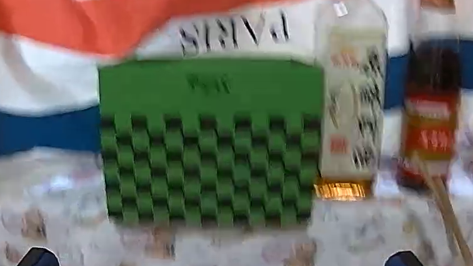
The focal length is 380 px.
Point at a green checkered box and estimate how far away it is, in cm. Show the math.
Pixel: (219, 139)
Endpoints: (100, 141), (320, 141)
Size in the image = 320 - 100 = 220 px
True size ~ 17.3 cm
Depth = focal length * true size / size in the image = 380 * 17.3 / 220 = 29.9 cm
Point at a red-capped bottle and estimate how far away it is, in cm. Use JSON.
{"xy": [433, 57], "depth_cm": 33.5}
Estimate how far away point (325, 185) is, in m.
0.362
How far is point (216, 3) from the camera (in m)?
0.386
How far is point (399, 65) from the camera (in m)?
0.360
